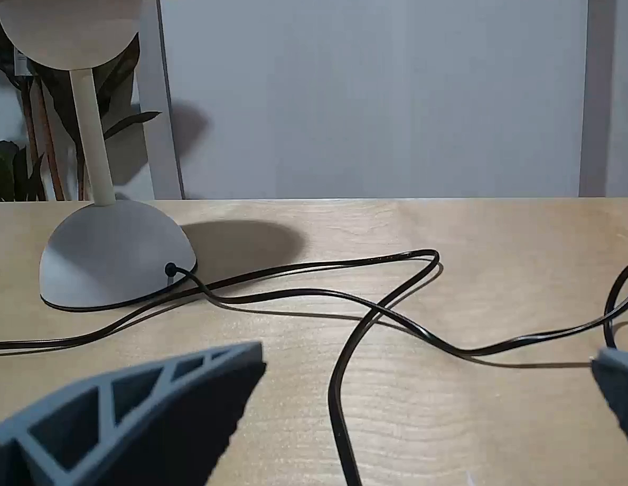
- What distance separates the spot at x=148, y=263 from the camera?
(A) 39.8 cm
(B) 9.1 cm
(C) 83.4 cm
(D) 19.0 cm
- A
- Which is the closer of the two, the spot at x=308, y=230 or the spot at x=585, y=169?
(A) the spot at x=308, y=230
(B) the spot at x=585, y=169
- A
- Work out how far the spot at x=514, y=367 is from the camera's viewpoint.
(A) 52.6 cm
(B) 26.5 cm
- B
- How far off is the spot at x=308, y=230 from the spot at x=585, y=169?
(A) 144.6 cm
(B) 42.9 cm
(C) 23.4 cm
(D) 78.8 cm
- A
